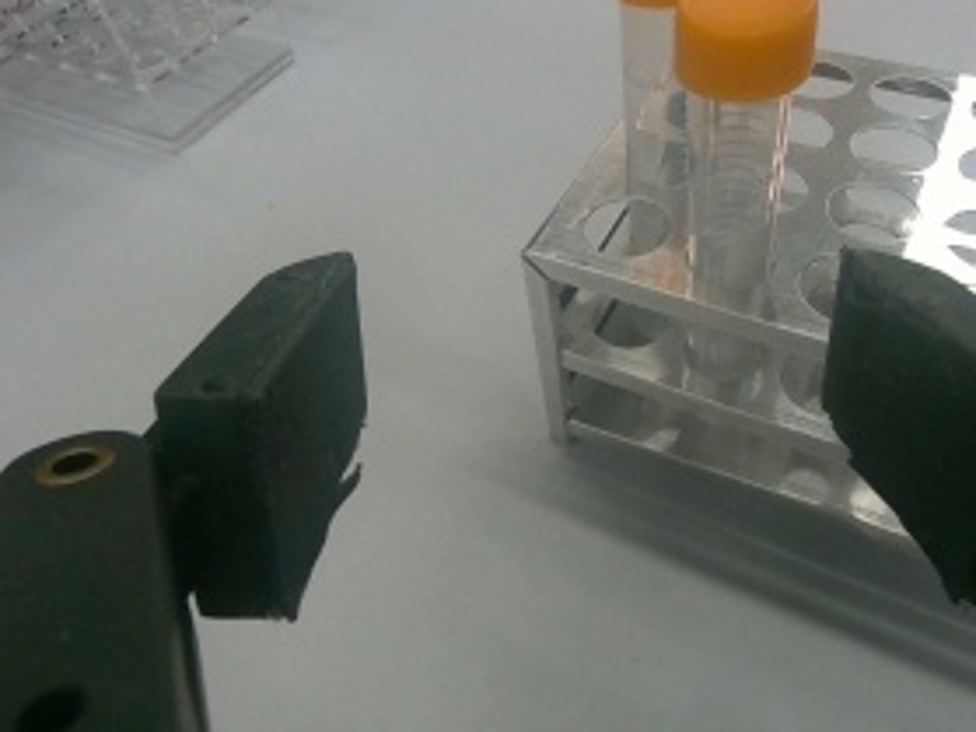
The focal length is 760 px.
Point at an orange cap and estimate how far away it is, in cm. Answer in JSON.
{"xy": [750, 8], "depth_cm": 11.0}
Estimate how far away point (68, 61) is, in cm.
32.6
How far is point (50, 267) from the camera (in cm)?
28.3
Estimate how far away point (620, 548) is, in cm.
19.3
